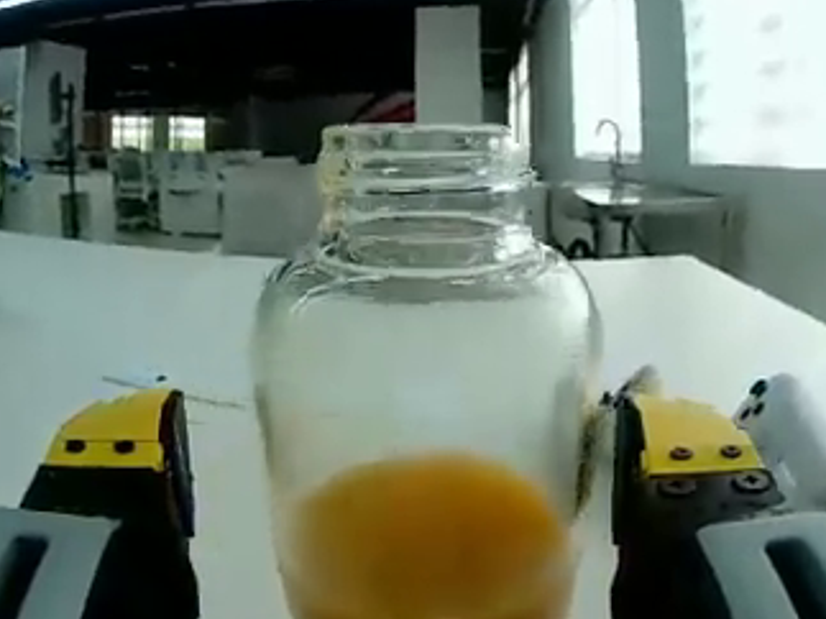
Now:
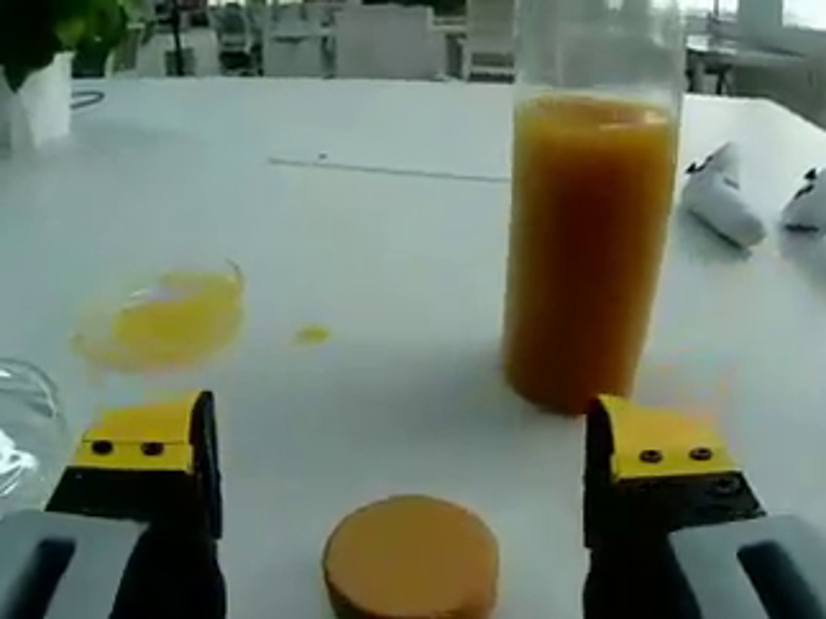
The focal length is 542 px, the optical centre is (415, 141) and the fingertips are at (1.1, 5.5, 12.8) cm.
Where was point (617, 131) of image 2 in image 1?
out of view
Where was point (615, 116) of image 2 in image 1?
[450, 566]
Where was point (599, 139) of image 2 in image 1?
out of view
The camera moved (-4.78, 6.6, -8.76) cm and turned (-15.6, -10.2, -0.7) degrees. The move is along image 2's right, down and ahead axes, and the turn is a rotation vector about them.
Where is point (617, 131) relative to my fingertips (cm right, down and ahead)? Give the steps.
In image 1: out of view, so can't triangulate
Depth by eye ≈ 17.3 cm
Right of the camera ≈ 6.8 cm
Down from the camera ≈ -0.3 cm
Offset = (right, down, depth) - fingertips = (6.8, -0.3, 17.3) - (1.1, 5.5, 12.8) = (5.7, -5.8, 4.5) cm
Is that point where the fingertips would close? no
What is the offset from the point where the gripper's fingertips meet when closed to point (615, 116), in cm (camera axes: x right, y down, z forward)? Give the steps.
In image 1: (450, 566)
Lens distortion: too large to triangulate
Depth by eye ≈ 17.4 cm
Right of the camera ≈ 6.7 cm
Down from the camera ≈ -0.8 cm
Offset = (right, down, depth) - fingertips = (6.7, -0.8, 17.4) - (1.1, 5.5, 12.8) = (5.6, -6.3, 4.6) cm
Is that point where the fingertips would close? no
